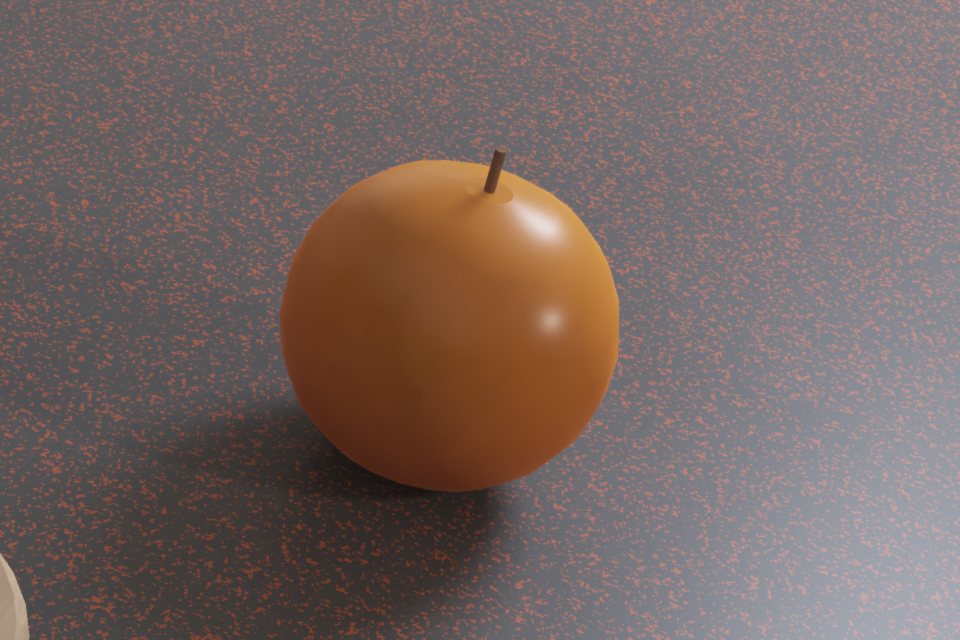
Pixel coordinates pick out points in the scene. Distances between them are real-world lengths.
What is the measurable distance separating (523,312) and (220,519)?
7.8cm

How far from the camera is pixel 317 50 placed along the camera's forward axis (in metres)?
0.775

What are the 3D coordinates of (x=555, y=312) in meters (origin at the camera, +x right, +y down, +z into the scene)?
(0.016, -0.002, 0.562)

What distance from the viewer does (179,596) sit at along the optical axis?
0.542 metres

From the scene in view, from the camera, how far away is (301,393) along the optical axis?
579 mm

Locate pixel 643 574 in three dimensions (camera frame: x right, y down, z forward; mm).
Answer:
(36, 56, 590)

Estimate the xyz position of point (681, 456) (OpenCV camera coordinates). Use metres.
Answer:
(0.048, 0.032, 0.636)

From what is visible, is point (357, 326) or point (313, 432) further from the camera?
point (313, 432)

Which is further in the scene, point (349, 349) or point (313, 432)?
point (313, 432)

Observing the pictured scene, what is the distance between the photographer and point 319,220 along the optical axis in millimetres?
583

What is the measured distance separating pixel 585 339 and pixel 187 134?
0.598 feet

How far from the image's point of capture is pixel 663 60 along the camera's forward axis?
832 millimetres

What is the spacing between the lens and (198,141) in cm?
70.9

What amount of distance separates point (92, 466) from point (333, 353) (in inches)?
2.28

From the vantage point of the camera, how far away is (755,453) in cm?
64.6

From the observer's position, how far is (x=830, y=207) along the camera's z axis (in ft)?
2.536

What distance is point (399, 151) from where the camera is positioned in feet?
2.408

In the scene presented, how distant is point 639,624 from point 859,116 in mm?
302

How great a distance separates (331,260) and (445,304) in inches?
1.15

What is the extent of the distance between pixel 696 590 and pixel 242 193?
17.5 cm
